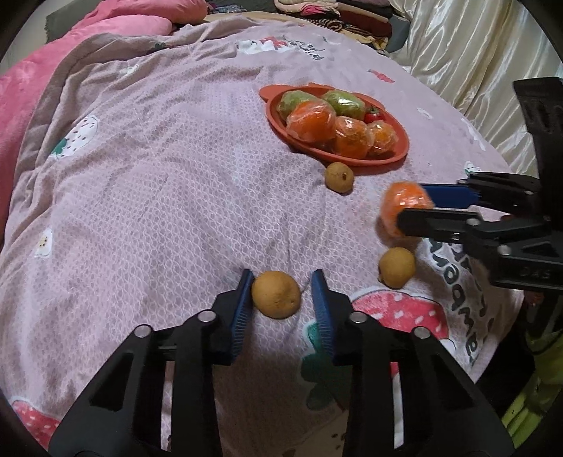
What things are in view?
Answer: Plate, fruit-like items, printed cover, black grippers, curtain, folded cloths
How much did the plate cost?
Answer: Can't tell from the photo
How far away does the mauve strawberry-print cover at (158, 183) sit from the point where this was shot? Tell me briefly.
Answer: 0.135m, roughly.
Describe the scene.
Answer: A pale mauve cover with a strawberry print is spread out, with an orange-red plate of shiny orange and green fruit-like items on it. Small round tan items lie on the cover, one of them between the gripper jaws at the bottom. Another black gripper at the right holds an orange item.
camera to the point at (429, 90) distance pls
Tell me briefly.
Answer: 0.409m from the camera.
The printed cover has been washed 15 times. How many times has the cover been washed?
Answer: 15 times
